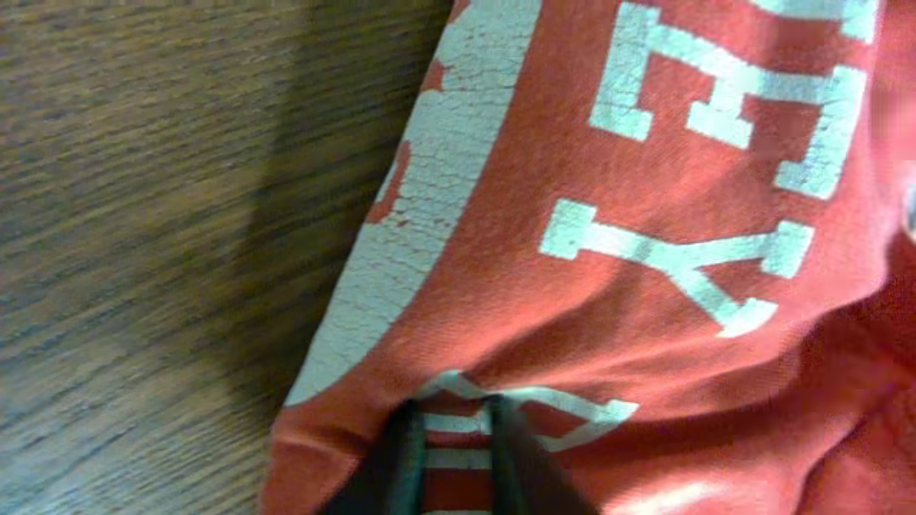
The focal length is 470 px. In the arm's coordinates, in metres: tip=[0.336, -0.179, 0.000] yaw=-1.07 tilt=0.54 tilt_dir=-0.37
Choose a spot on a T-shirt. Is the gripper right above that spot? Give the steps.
T-shirt: at (631, 265)
Spot straight below the gripper: (454, 422)
Error right in the image: about 0.016 m
Error up in the image: about 0.036 m
Image right, in the arm's axes = (cos(yaw), sin(yaw)) = (cos(-1.07), sin(-1.07)) = (0.480, -0.877)
Image up, in the arm's axes = (-sin(yaw), cos(yaw)) = (0.877, 0.480)
Move = error right * image right + error up * image up = 0.016 * (0.480, -0.877) + 0.036 * (0.877, 0.480) = (0.039, 0.003) m
New position = tip + move = (0.336, -0.179) + (0.039, 0.003) = (0.375, -0.176) m
Length of the move = sqrt(0.039^2 + 0.003^2) = 0.039 m
Lined up (within 0.02 m)? 0.039 >= 0.02, so no
